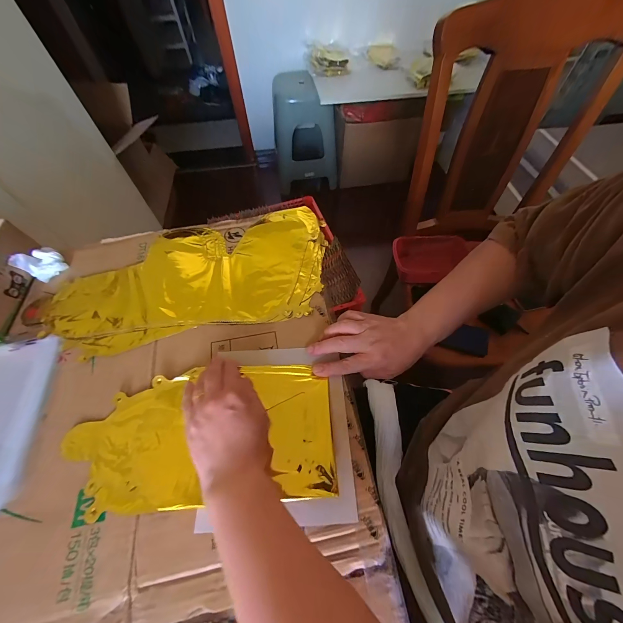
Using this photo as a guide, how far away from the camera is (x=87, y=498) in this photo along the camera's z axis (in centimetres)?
28.4

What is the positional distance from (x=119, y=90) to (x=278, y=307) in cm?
130.1

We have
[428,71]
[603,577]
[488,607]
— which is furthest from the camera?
[428,71]

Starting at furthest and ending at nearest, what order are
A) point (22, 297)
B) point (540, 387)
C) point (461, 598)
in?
point (22, 297) > point (461, 598) > point (540, 387)

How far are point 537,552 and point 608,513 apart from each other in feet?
0.157

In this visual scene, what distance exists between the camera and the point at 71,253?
1.541 ft

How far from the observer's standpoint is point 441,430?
0.370 metres

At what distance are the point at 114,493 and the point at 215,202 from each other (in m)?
1.716

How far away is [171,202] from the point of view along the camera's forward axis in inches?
64.44

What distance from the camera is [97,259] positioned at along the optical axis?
0.457 meters

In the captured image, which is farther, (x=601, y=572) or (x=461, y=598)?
(x=461, y=598)

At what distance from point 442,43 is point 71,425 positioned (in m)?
0.947

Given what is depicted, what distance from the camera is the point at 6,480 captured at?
0.971 feet

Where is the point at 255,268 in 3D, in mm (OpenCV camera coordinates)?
(-92, -71, 438)

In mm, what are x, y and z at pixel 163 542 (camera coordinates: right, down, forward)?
(-144, 226, 262)

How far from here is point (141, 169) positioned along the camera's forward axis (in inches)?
65.61

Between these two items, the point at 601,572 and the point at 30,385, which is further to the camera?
the point at 30,385

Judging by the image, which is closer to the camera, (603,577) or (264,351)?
(603,577)

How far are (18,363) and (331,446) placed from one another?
17.12 inches

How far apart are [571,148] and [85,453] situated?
4.169ft

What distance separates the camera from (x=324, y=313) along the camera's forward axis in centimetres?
39.5

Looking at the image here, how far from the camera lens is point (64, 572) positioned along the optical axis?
25.5 centimetres

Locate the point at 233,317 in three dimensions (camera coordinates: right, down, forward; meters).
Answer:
(-0.114, 0.008, 0.388)
